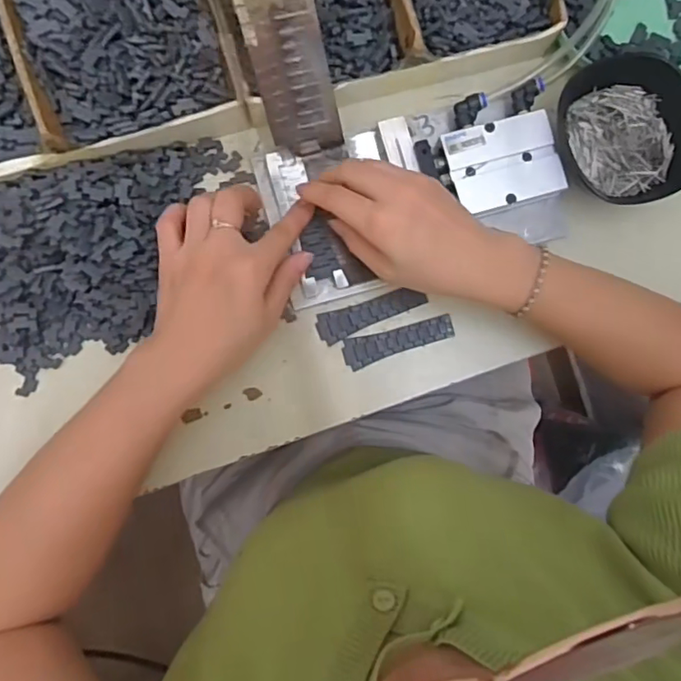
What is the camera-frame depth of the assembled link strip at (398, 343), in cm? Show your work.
Edges: (343, 357), (453, 326)
Actual size across the line of sight ≈ 8.8 cm
Size in the image = sqrt((453 - 343)^2 + (357 - 326)^2) = 114 px
Focal length ≈ 560 px
Depth = focal length * actual size / size in the image = 560 * 8.8 / 114 = 43.2 cm
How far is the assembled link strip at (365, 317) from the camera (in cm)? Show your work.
Edges: (320, 339), (423, 293)
Actual size across the line of sight ≈ 8.6 cm
Size in the image = sqrt((423 - 320)^2 + (339 - 293)^2) = 113 px
Depth = focal length * actual size / size in the image = 560 * 8.6 / 113 = 42.6 cm
